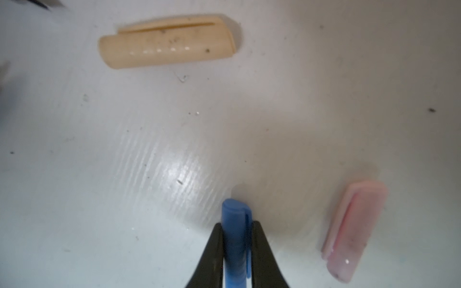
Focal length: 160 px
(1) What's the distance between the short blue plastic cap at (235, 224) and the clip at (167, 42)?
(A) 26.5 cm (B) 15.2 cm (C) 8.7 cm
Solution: (C) 8.7 cm
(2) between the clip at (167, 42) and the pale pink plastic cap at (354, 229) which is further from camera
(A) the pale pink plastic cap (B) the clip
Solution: (A) the pale pink plastic cap
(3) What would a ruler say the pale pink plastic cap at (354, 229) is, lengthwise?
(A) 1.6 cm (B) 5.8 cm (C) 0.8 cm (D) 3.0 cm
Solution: (B) 5.8 cm
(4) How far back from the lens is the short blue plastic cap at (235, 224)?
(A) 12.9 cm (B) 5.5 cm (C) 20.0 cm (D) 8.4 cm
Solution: (D) 8.4 cm
